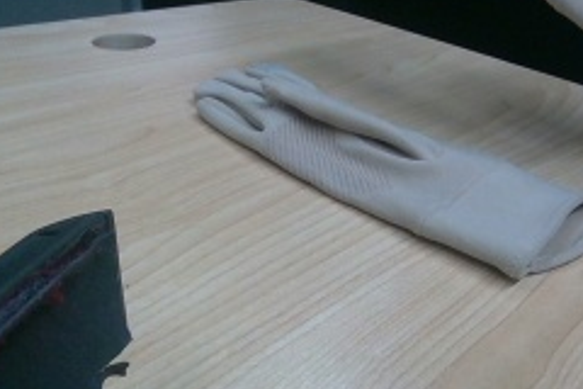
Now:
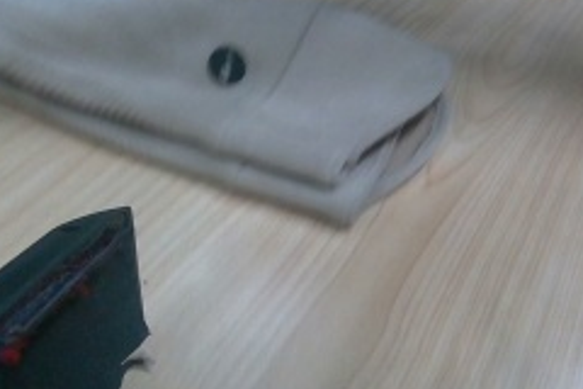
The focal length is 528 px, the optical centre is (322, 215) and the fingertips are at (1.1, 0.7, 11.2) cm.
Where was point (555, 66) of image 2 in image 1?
out of view
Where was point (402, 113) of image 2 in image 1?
[564, 204]
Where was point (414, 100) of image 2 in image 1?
[576, 196]
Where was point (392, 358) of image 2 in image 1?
out of view
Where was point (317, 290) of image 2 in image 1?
[484, 328]
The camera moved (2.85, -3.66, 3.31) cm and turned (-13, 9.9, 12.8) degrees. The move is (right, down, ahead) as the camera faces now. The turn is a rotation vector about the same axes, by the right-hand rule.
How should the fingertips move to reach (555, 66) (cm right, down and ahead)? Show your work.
Same point in image 1: out of view, so can't triangulate
Depth ≈ 25.8 cm
Right of the camera = (x - centre x) × depth / focal length = (555 - 322) × 25.8 / 528 = 11.4 cm
Down from the camera = (y - centre y) × depth / focal length = (66 - 215) × 25.8 / 528 = -7.3 cm
Offset = (right, down, depth) - fingertips = (11.4, -7.3, 25.8) - (1.1, 0.7, 11.2) = (10.3, -8.0, 14.6) cm
Would closing now pinch that exact spot? no
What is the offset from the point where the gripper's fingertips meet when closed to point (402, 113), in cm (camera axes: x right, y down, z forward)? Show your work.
Same point in image 1: (564, 204)
Lens distortion: small
Corrected for the turn = (564, 204) rotated by (13, -9.9, -12.8) degrees = (447, 43)
Shift in y = 43 - 113 = -70 px
Pixels from centre = 43 - 215 = -172 px
Depth = (focal length × move down - pixels from centre × move ahead) / shift = (528 × (-3.66) - (-172) × 3.31) / (-70) = (-1932.48 - (-569.32)) / (-70) = -1363.16 / (-70) = 19.5 cm
Right of the camera = (x - centre x) × depth / focal length = (402 - 322) × 19.5 / 528 = 3.0 cm
Down from the camera = (y - centre y) × depth / focal length = (113 - 215) × 19.5 / 528 = -3.8 cm
Offset = (right, down, depth) - fingertips = (3.0, -3.8, 19.5) - (1.1, 0.7, 11.2) = (1.9, -4.5, 8.3) cm
Would closing now pinch that exact spot? no
